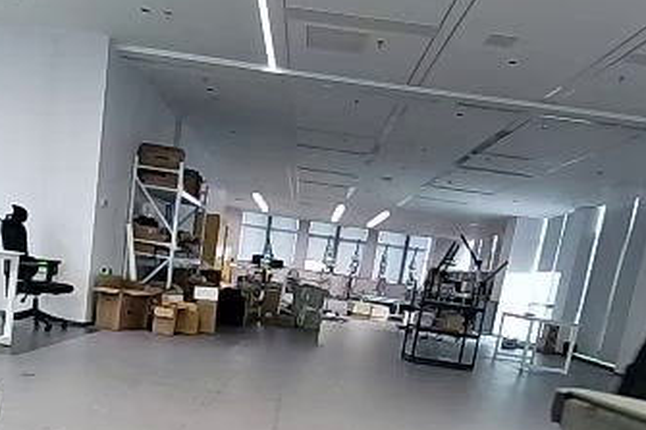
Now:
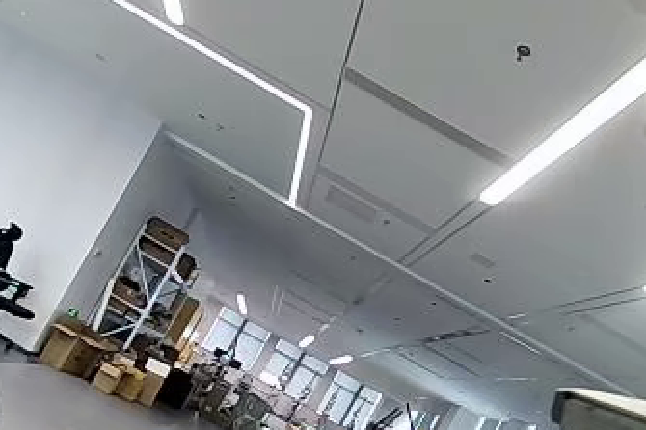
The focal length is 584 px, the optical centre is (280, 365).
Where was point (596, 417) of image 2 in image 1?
on the gripper
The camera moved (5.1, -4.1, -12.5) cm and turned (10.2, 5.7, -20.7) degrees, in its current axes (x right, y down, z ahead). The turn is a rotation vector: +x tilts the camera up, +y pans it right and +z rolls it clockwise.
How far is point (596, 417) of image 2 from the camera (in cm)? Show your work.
Same point in image 1: it moves with the camera, so can't triangulate
Depth by eye ≈ 8.3 cm
